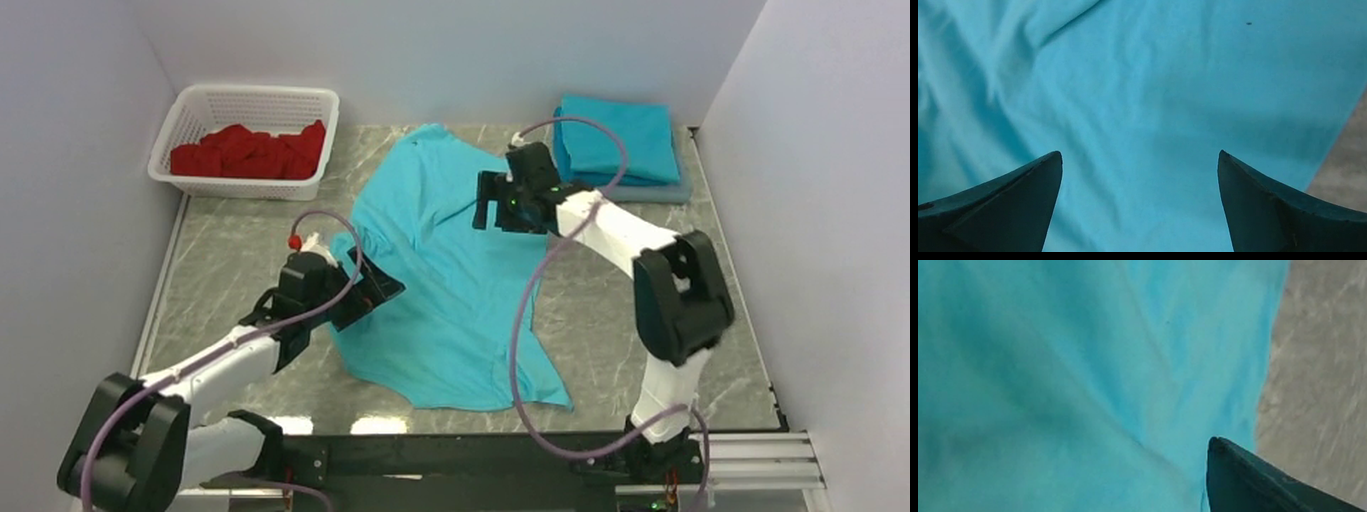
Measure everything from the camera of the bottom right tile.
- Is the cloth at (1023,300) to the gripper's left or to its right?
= left
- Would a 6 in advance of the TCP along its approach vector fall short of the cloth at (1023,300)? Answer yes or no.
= no
